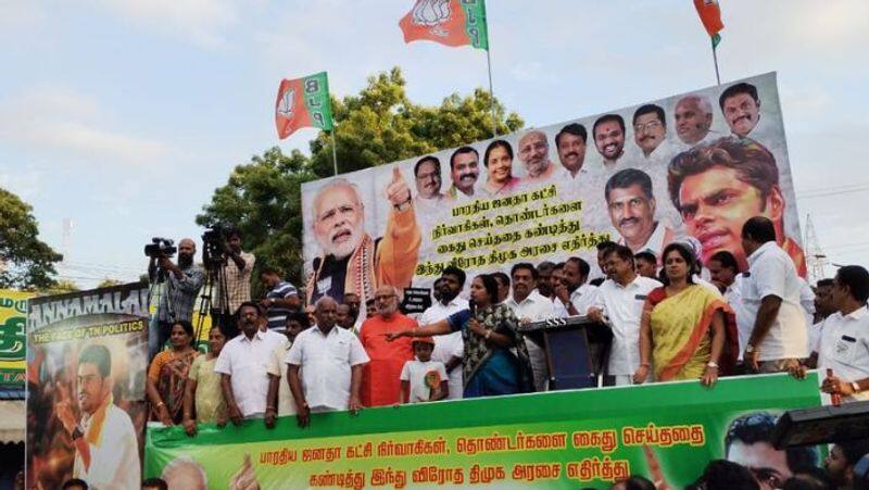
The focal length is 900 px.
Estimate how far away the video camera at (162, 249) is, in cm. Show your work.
Endpoints: (144, 249), (176, 247)
Physical span ≈ 27.6 cm
Apparent span = √((176 − 144)² + (249 − 247)²) = 32 px
Depth = focal length × physical span / apparent span = 900 × 27.6 / 32 = 776.2 cm
